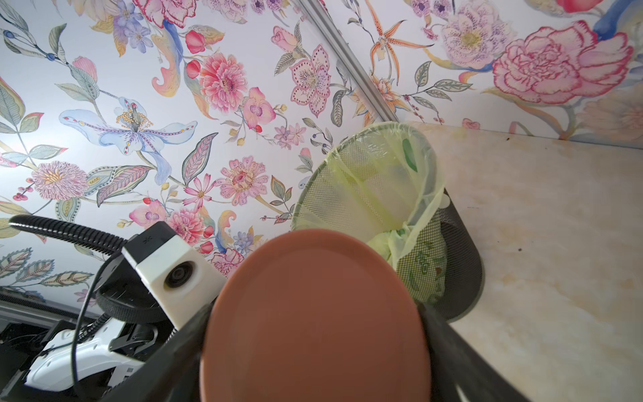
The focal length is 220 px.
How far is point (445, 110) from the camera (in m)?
0.56
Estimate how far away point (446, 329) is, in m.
0.08
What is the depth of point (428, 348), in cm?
8.4
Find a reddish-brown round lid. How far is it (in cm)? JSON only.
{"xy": [315, 332], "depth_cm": 8.0}
